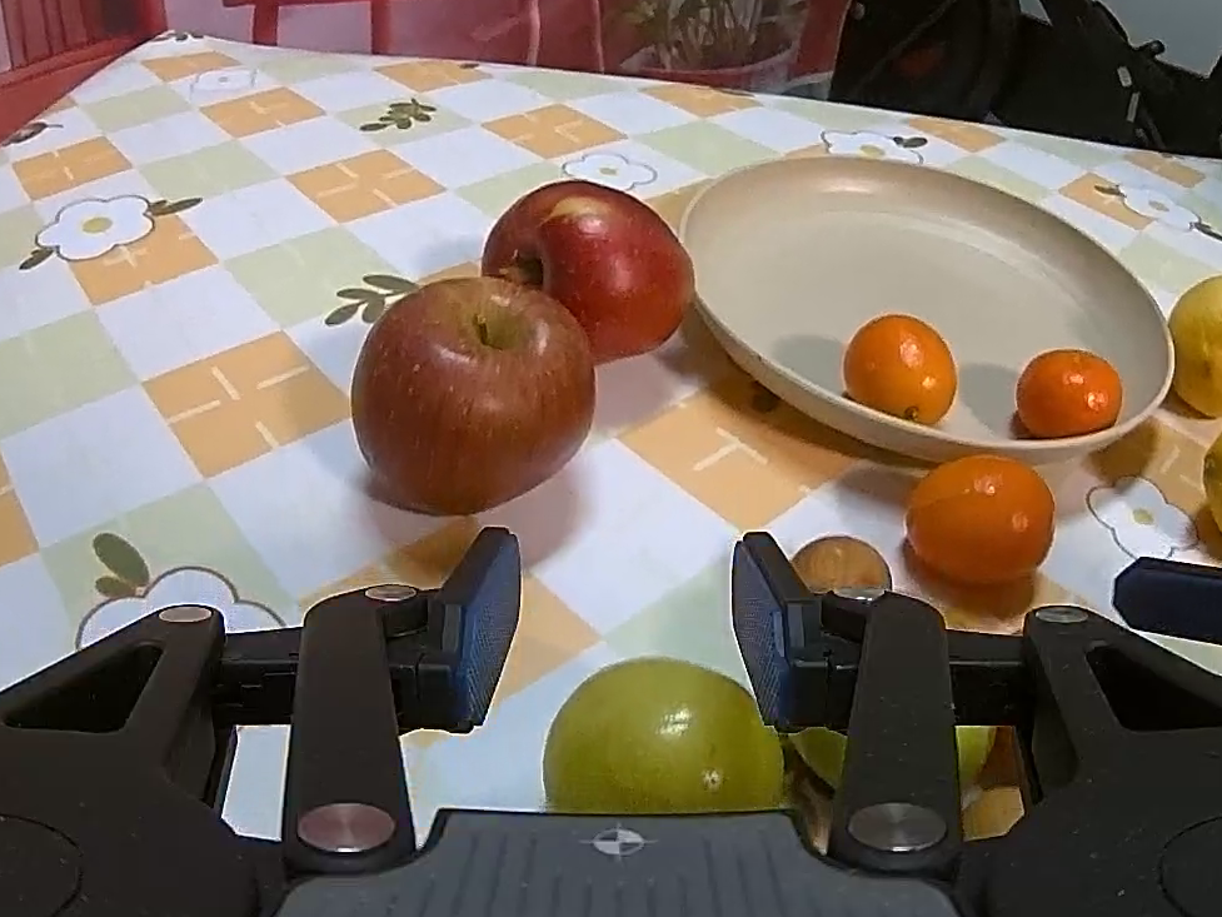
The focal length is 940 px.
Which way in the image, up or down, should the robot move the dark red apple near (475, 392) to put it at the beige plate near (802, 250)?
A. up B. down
A
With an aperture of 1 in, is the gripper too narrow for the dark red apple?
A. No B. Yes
B
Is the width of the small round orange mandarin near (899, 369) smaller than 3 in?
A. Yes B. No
A
